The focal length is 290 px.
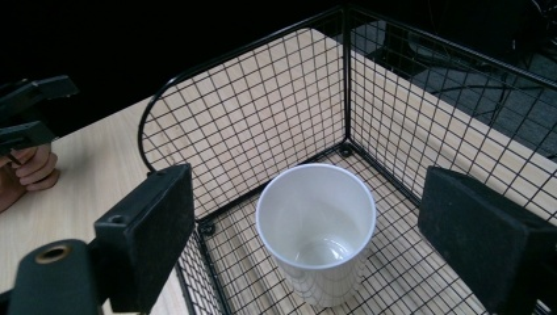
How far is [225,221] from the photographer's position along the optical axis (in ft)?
1.013

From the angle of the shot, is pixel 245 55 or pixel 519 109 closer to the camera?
pixel 245 55

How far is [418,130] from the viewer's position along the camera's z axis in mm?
339

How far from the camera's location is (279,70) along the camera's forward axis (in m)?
0.479

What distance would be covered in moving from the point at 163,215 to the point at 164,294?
9.48 inches

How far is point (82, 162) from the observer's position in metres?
0.419

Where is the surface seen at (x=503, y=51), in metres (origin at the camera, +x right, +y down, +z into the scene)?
(1.061, -0.496, 1.332)

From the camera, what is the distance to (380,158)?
324 millimetres

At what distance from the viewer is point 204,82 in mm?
501

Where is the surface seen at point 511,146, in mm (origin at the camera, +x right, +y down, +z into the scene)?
(249, -12, 302)

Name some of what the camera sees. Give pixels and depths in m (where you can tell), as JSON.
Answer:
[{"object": "basket wall", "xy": [263, 118]}, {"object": "cup", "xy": [315, 230], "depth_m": 0.261}]

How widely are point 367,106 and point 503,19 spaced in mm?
1350

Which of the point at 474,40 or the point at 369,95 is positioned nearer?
the point at 369,95

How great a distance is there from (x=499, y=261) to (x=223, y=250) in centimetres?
25.5

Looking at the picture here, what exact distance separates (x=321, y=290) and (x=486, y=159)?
236 millimetres

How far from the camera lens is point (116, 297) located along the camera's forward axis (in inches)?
2.41

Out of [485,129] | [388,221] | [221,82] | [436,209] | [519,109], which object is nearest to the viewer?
[436,209]

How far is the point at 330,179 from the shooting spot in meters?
0.202
